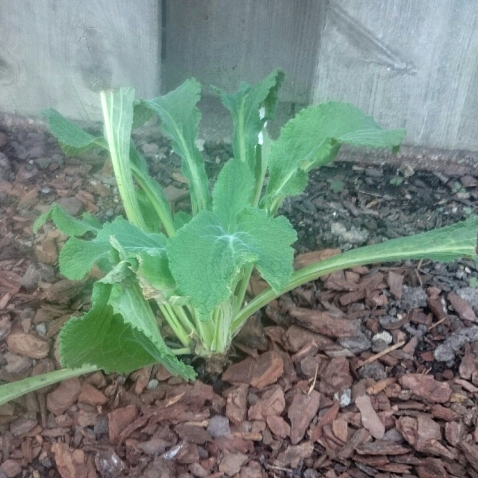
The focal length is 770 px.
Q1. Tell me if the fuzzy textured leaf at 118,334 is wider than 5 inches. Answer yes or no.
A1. no

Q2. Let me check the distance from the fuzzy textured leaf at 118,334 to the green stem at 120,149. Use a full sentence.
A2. The distance of the fuzzy textured leaf at 118,334 from the green stem at 120,149 is about 8.4 inches.

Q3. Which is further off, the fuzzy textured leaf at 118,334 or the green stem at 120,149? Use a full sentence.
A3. Comparing the fuzzy textured leaf at 118,334 with the green stem at 120,149, the object at greater depth is the green stem.

